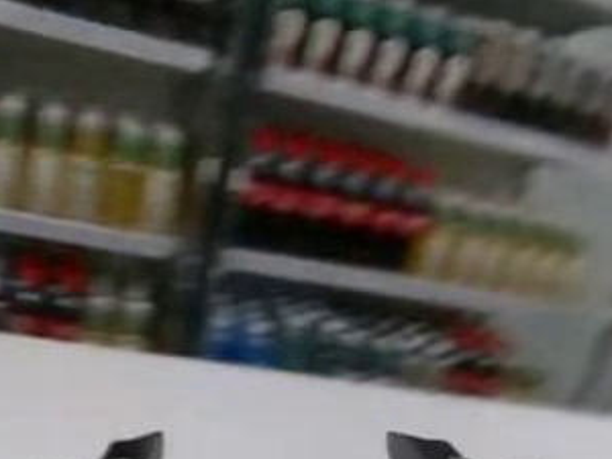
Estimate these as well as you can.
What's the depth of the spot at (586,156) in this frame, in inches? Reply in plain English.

Seen from the camera, the spot at (586,156) lies at a depth of 62.3 in.

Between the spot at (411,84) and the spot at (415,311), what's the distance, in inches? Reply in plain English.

A string stretched from the spot at (411,84) to the spot at (415,311) would measure 23.4 in.

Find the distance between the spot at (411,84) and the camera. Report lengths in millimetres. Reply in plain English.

The depth of the spot at (411,84) is 1442 mm.

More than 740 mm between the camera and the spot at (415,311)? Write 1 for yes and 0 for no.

1

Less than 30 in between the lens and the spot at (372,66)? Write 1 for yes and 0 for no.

0

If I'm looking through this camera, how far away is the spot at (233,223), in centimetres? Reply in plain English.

The distance from the camera to the spot at (233,223) is 125.1 cm.

